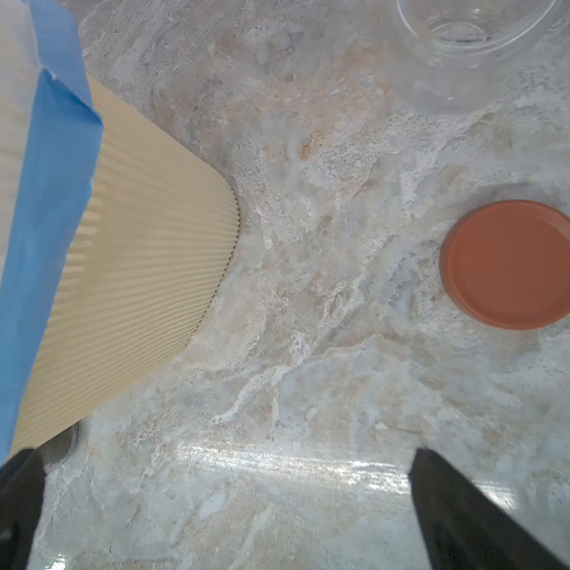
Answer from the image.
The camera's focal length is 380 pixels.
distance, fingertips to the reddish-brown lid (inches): 10.2
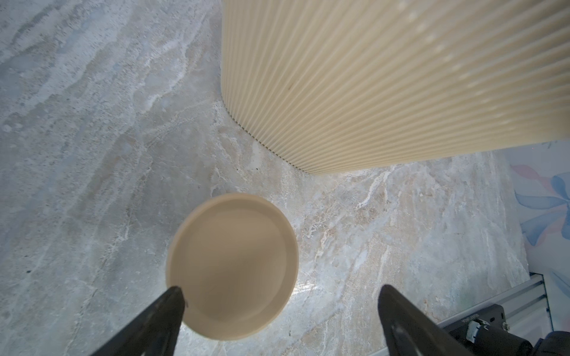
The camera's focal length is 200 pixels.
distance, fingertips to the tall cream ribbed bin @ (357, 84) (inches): 4.3
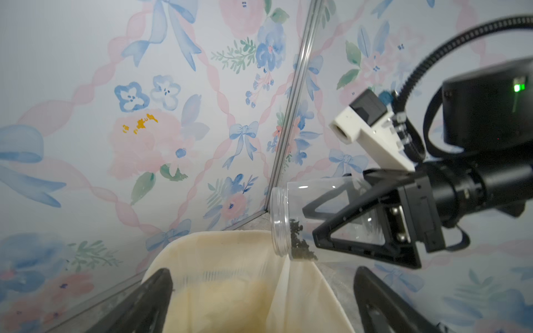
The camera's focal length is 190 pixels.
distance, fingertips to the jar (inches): 3.9
